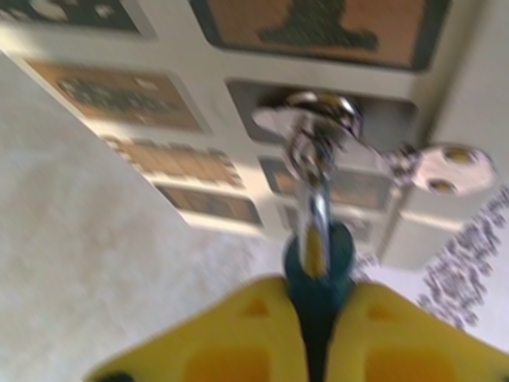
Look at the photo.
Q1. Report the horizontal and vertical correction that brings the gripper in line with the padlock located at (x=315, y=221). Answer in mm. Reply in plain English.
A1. About 0mm left and 22mm up.

